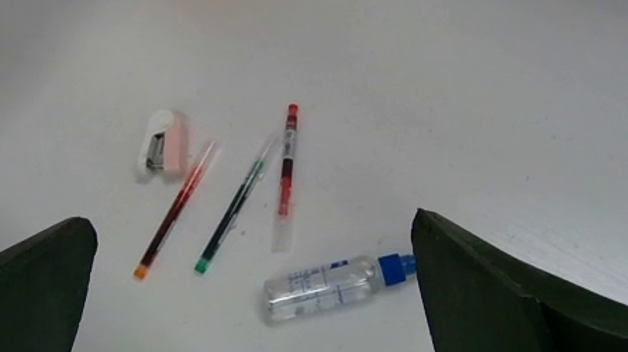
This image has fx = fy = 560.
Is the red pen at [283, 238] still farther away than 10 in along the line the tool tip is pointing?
No.
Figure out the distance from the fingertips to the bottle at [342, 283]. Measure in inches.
11.0
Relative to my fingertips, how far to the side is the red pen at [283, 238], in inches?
0.6 to the right
